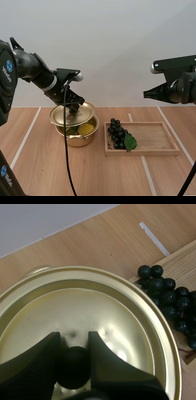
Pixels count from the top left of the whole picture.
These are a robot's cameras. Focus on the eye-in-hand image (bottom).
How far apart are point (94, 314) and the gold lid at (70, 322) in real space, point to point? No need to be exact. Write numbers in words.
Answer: Two centimetres
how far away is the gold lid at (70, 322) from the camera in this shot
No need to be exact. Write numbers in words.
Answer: Fourteen centimetres
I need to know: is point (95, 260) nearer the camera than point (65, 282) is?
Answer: No
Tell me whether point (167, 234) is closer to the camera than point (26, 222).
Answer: No
